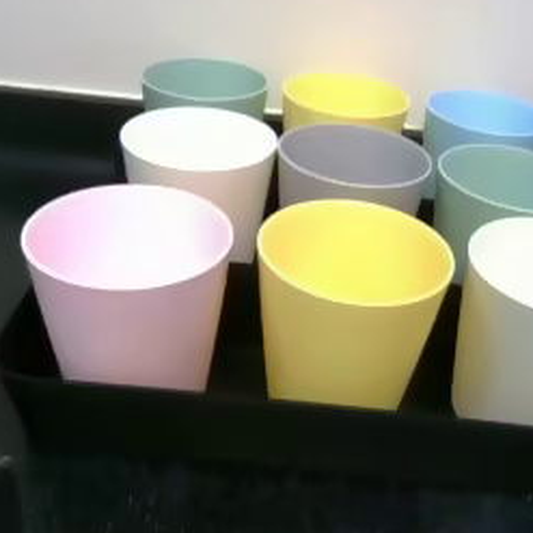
**Is the green cup located at x=182, y=83 supposed to come closer to the camera or go farther from the camera to get to the pink cup located at x=128, y=242?**
Closer.

**Which is it in the photo: is the black tray located at x=225, y=426 up or down from the green cup located at x=182, y=83?**
Down.

**left or right: which way does the yellow cup located at x=354, y=257 go to reach the green cup located at x=182, y=83?**
Left.

**Centring the pink cup located at x=128, y=242 horizontally in the frame: does it need to travel right or left?**
Right.

